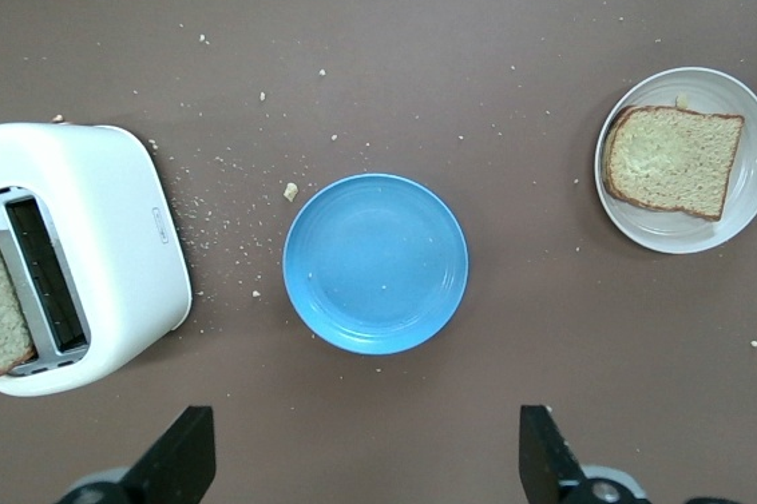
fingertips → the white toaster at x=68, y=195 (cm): 35.8
